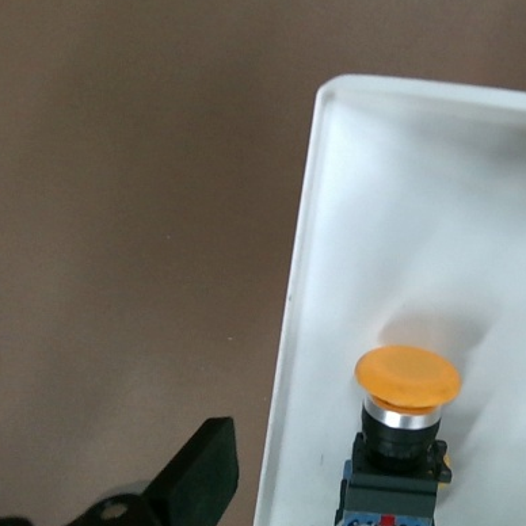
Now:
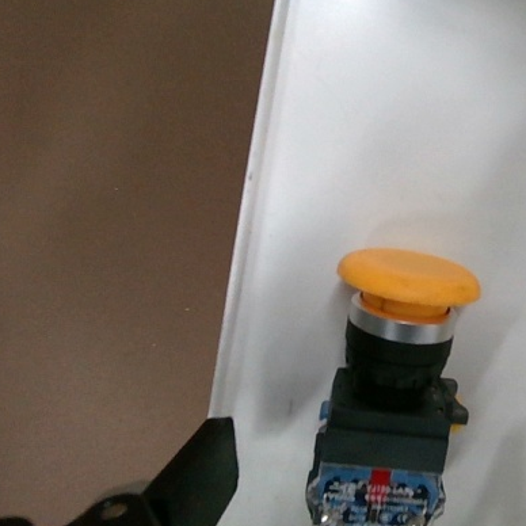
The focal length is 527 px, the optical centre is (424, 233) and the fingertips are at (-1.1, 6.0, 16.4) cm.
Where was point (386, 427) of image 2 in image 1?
[391, 486]
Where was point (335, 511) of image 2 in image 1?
out of view
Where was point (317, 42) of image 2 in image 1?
[338, 194]
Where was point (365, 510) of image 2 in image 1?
out of view
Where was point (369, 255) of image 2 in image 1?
[377, 361]
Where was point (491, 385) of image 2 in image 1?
[473, 444]
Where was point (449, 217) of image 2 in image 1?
[440, 319]
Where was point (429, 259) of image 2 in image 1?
[423, 357]
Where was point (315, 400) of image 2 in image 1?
[340, 455]
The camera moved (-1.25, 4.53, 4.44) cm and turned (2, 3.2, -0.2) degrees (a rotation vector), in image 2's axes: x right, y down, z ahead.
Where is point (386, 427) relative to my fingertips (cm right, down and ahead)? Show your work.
Same point in image 1: (391, 486)
Lens distortion: small
Corrected for the turn = (391, 486) rotated by (-2, -3.2, 0.2) degrees = (360, 510)
Parallax in y = 510 − 427 = 83 px
Pixels from centre = 510 − 233 = 277 px
Depth = (focal length × move down − pixels from centre × move ahead) ÷ parallax = (527 × 4.53 − 277 × 4.44) ÷ 83 = (2387.31 − 1229.88) ÷ 83 = 1157.43 ÷ 83 = 13.9 cm
Right of the camera = (x − centre x) × depth ÷ focal length = (386 − 424) × 13.9 ÷ 527 = -1.0 cm
Down from the camera = (y − centre y) × depth ÷ focal length = (427 − 233) × 13.9 ÷ 527 = 5.1 cm
Offset = (right, down, depth) − fingertips = (-1.0, 5.1, 13.9) − (-1.1, 6.0, 16.4) = (0.1, -0.9, -2.5) cm
Is that point where the fingertips would close? maybe
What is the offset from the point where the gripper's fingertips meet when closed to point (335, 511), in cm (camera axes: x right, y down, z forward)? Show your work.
Same point in image 1: out of view, so can't triangulate
Estimated depth ≈ 14.4 cm
Right of the camera = (x − centre x) × depth ÷ focal length = (335 − 424) × 14.4 ÷ 527 = -2.4 cm
Down from the camera = (y − centre y) × depth ÷ focal length = (511 − 233) × 14.4 ÷ 527 = 7.6 cm
Offset = (right, down, depth) − fingertips = (-2.4, 7.6, 14.4) − (-1.1, 6.0, 16.4) = (-1.3, 1.6, -2.0) cm
Is that point where the fingertips would close? maybe
